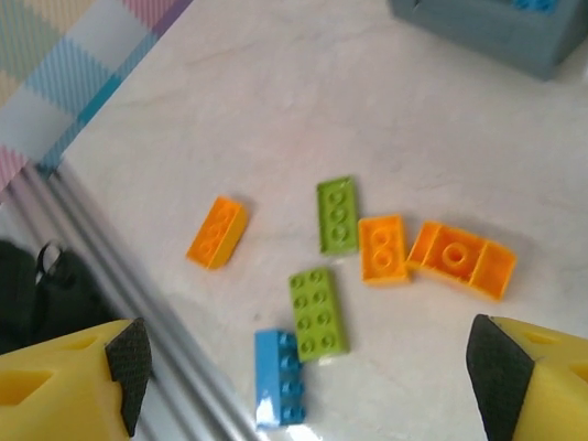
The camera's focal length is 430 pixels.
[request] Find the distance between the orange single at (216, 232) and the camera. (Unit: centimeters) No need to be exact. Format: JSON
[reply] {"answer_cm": 40}
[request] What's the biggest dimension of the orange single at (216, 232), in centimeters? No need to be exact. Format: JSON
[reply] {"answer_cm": 6}
